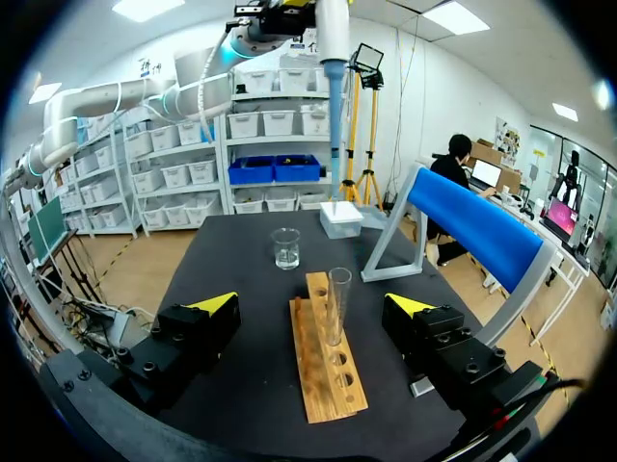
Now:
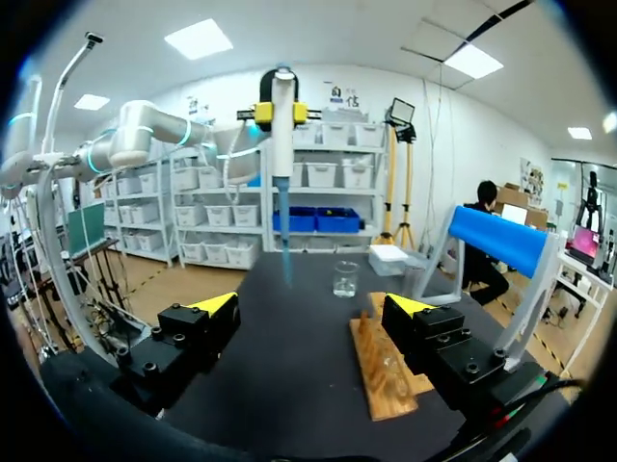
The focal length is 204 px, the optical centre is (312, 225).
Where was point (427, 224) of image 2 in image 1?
[393, 172]
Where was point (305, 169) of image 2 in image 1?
[260, 118]
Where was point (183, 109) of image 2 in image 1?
[135, 72]
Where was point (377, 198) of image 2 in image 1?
[338, 145]
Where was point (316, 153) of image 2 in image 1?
[273, 100]
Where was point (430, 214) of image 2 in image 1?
[396, 161]
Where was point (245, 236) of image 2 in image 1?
[203, 193]
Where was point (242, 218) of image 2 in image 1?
[199, 175]
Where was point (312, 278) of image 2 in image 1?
[256, 245]
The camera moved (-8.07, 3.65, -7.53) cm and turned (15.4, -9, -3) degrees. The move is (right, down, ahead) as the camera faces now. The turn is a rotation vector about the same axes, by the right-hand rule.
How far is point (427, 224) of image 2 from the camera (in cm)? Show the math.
In image 1: (393, 172)
Lens distortion: too large to triangulate
Depth by eye ~ 250.5 cm
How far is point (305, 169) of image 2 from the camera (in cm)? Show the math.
In image 1: (260, 118)
Lens distortion: too large to triangulate
Depth by eye ~ 198.9 cm
